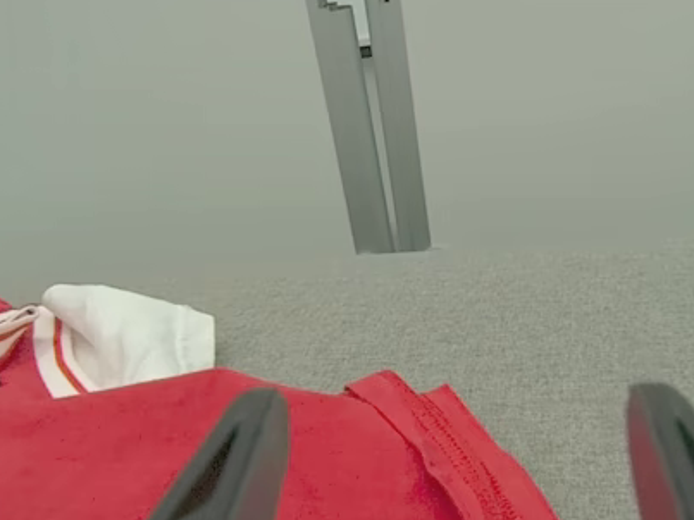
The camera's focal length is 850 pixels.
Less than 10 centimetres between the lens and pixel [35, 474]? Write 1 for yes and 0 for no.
0
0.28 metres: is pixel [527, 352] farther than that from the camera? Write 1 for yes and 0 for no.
1
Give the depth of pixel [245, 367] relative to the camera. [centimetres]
About 38.7 centimetres
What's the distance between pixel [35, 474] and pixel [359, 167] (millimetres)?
About 576 millimetres
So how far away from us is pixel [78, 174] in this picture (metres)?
About 0.870 metres
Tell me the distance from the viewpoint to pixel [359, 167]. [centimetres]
About 79.9 centimetres
